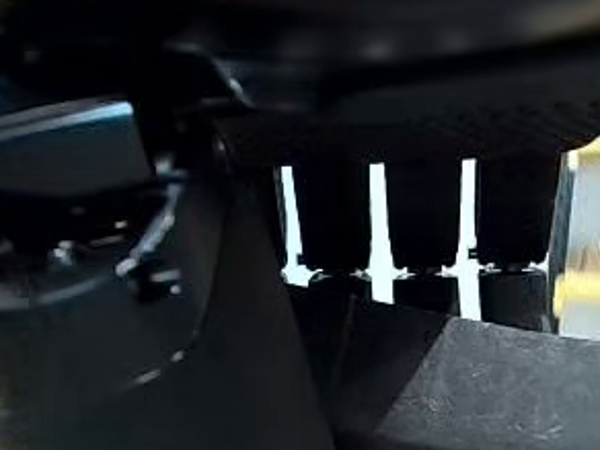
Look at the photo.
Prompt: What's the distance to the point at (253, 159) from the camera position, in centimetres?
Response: 8.0 cm from the camera.

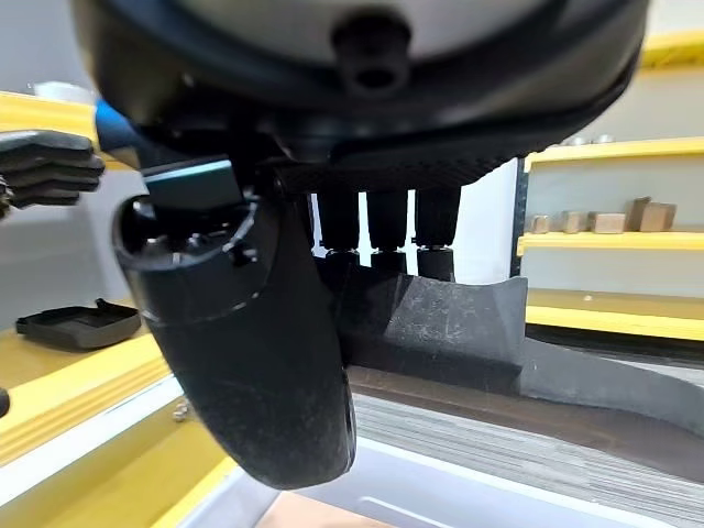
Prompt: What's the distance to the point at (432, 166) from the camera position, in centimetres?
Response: 7.7 cm from the camera.

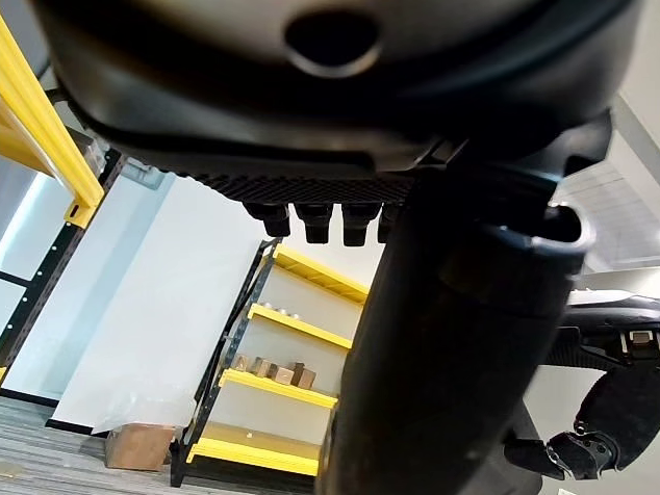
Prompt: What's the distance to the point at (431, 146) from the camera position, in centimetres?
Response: 6.1 cm from the camera.

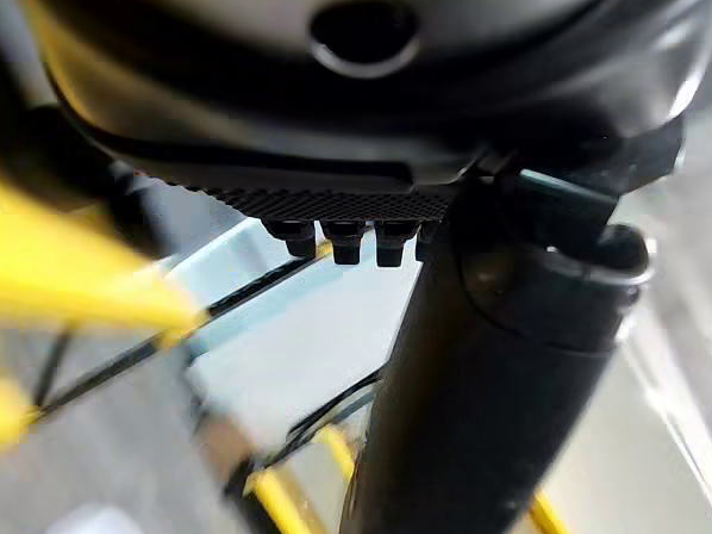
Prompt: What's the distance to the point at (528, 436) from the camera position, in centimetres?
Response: 6.8 cm from the camera.

